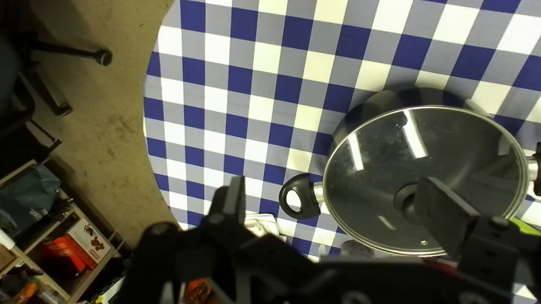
How much more remote from the camera is pixel (336, 202) than pixel (173, 280)?
[a] 24.8 cm
[b] 36.9 cm
[c] 81.7 cm
[d] 54.9 cm
b
closest to cam between pixel (25, 240) and pixel (410, 200)?
[a] pixel (410, 200)
[b] pixel (25, 240)
a
How far is the lid near (381, 177) from where the picture was taken?
[a] 41.5 cm
[b] 19.4 cm
[c] 9.1 cm
[d] 4.3 cm
a
Looking at this photo, is pixel (407, 45) or pixel (82, 73) farther from where the picture was taken?
[a] pixel (407, 45)
[b] pixel (82, 73)
b
what is distance of pixel (507, 204) to the camera
[a] 41.0 cm
[b] 71.5 cm
a
In the actual world, pixel (336, 202) is how far from the lid near (381, 177)?
[a] 5.3 cm
[b] 11.4 cm
[c] 3.6 cm
[d] 7.8 cm
d
In three-dimensional space, how far apart are pixel (82, 73) and pixel (407, 45)?
[a] 94.1 cm
[b] 155.8 cm
b
